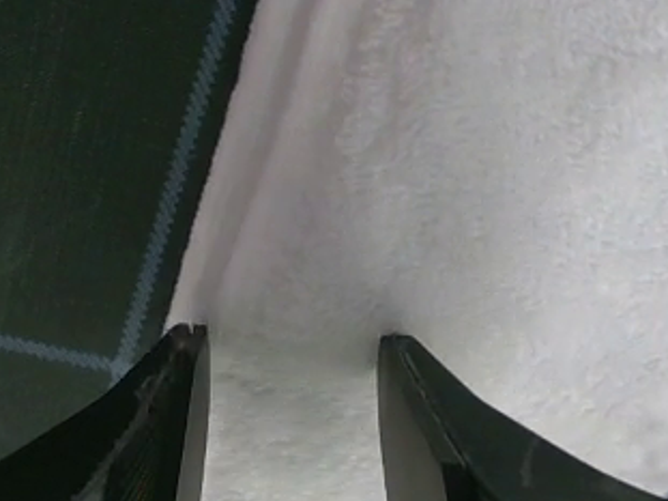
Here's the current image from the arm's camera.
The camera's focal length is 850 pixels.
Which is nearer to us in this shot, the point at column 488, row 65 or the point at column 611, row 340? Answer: point at column 488, row 65
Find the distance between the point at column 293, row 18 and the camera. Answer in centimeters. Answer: 13.7
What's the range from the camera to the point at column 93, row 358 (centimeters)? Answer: 15.8
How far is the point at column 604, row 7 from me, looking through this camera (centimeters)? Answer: 14.2
